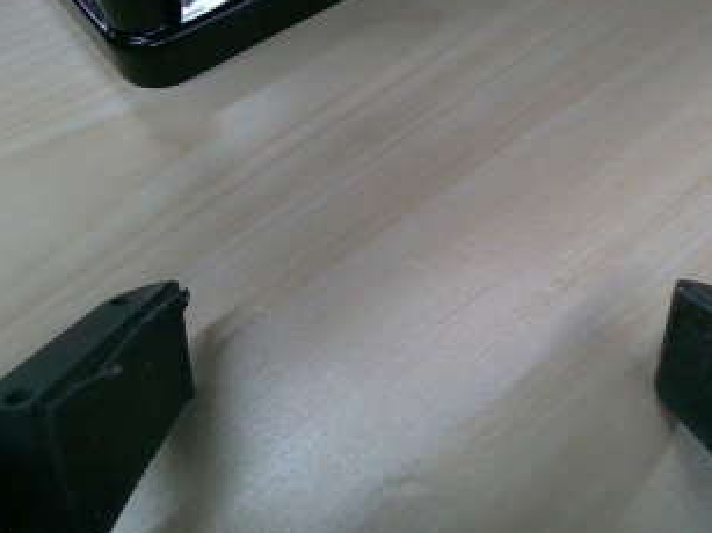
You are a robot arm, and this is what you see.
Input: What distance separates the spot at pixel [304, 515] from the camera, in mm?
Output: 88 mm
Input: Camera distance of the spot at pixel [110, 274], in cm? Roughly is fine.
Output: 11 cm
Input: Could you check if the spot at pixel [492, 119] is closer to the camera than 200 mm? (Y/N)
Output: Y
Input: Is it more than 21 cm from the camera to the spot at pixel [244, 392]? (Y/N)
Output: N
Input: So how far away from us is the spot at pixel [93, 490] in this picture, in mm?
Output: 63 mm
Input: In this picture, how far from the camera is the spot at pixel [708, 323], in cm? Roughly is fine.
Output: 7 cm
